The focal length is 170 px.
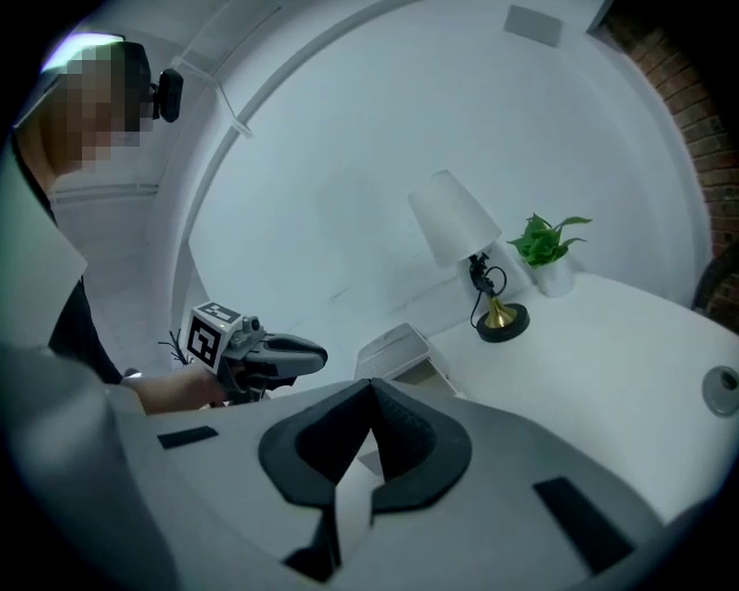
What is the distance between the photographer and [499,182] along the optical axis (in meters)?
0.390

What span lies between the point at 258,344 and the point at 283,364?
5.7 cm

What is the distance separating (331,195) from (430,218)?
1.312ft

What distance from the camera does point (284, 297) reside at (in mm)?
748

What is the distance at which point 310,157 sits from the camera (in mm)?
545

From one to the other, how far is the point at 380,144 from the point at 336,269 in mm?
455

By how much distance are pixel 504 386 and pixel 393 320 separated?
40.6 centimetres

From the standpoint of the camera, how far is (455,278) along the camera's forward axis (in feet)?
1.652

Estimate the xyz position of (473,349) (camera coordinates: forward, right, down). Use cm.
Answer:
(37.4, 24.7, 13.2)

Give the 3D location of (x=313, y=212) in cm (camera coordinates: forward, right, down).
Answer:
(59.9, -21.5, -30.3)

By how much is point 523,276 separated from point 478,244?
30.7cm

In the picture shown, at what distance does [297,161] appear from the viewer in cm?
56.3

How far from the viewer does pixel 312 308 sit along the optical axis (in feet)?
2.332

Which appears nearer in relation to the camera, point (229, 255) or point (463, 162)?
point (463, 162)

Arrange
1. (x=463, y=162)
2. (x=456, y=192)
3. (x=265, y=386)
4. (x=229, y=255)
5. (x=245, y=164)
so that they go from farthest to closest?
1. (x=229, y=255)
2. (x=245, y=164)
3. (x=463, y=162)
4. (x=456, y=192)
5. (x=265, y=386)

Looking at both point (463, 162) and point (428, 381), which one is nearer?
point (428, 381)

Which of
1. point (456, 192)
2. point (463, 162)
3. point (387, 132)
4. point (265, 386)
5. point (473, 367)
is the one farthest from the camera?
point (387, 132)

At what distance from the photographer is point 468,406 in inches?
2.76

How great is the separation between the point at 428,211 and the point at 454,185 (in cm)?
7.5

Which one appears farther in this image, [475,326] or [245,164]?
[245,164]

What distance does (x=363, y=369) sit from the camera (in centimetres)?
43.0

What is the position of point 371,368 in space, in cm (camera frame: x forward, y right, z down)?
(41.0, 0.0, 18.4)

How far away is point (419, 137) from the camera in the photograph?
42.4 cm
